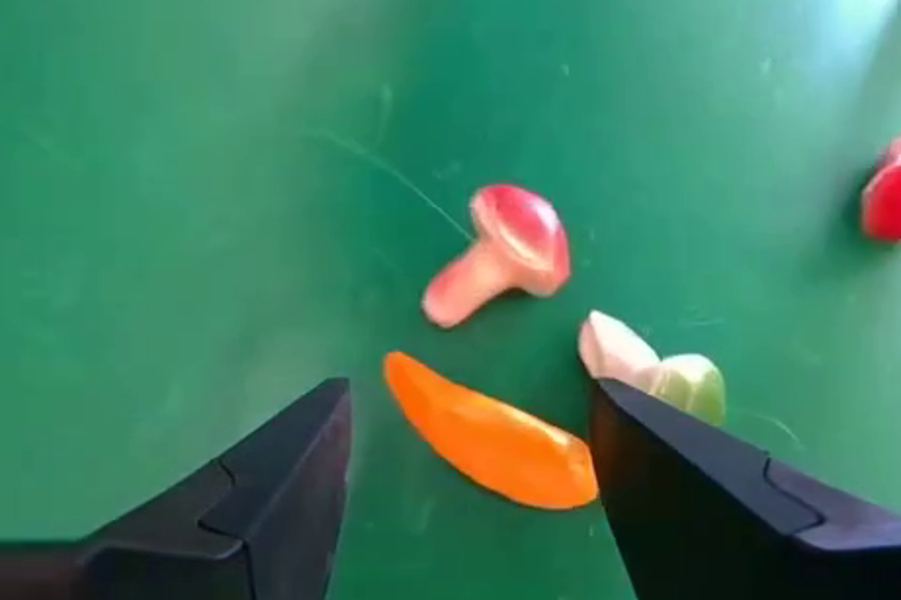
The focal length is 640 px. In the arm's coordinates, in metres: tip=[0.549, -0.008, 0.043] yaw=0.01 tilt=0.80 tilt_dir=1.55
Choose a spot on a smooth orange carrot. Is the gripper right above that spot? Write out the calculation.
Smooth orange carrot: pixel (489, 434)
Going straight down, the gripper lands at: (467, 456)
Gap right in the image ≈ 0.004 m
Gap up in the image ≈ 0.004 m
Image right, in the arm's axes = (cos(yaw), sin(yaw)) = (cos(0.01), sin(0.01)) = (1.000, 0.010)
Image up, in the arm's axes = (-sin(yaw), cos(yaw)) = (-0.010, 1.000)
Move = gap right × image right + gap up × image up = 0.004 × (1.000, 0.010) + 0.004 × (-0.010, 1.000) = (0.004, 0.004) m
New position = tip + move = (0.549, -0.008) + (0.004, 0.004) = (0.553, -0.004) m
Distance to move = √(0.004² + 0.004²) = 0.006 m
Lined up (within 0.02 m)? 0.006 < 0.02, so yes
